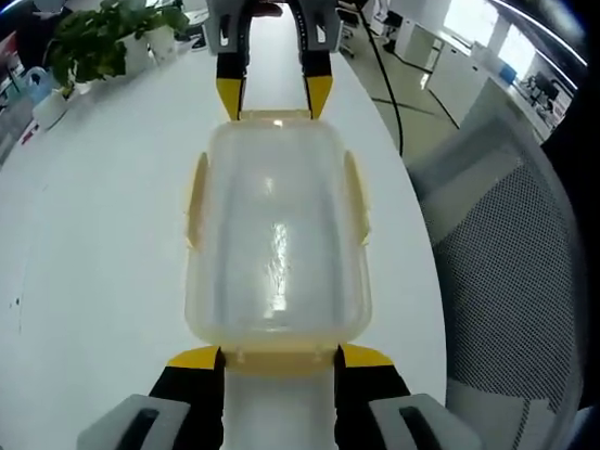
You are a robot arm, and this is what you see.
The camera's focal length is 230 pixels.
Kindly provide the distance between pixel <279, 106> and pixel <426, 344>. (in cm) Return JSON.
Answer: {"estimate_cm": 36.6}
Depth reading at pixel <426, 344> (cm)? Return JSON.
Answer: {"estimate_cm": 18.5}
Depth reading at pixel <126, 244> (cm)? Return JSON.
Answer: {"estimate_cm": 19.8}
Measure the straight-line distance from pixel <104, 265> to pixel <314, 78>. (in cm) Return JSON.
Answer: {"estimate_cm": 27.9}
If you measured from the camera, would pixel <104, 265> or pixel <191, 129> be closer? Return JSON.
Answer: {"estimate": "pixel <104, 265>"}
